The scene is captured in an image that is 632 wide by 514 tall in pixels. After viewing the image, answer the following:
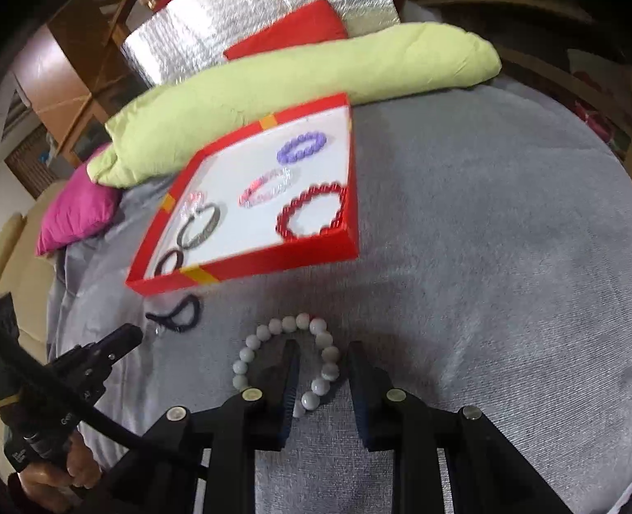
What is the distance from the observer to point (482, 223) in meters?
0.146

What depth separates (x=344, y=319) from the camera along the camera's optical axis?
0.469ft

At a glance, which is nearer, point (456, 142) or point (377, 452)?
point (377, 452)

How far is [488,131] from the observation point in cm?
20.0

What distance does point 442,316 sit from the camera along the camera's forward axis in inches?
4.80

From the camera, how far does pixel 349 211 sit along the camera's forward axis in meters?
0.158

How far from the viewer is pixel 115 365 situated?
209 mm

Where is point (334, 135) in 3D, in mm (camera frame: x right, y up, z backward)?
(21, 143, -272)

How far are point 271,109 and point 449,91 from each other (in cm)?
27.0

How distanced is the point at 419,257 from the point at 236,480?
148 millimetres

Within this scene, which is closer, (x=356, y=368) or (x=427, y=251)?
(x=356, y=368)

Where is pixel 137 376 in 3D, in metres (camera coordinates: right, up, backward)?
(-0.181, -0.113, -0.184)

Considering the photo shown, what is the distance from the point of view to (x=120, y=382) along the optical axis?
190mm

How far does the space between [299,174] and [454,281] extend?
17.7cm

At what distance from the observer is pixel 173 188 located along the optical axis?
32.9 cm

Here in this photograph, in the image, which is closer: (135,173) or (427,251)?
(427,251)

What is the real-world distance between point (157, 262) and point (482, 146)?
38.7cm

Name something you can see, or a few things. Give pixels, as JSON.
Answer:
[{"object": "white bead bracelet", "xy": [289, 362]}]
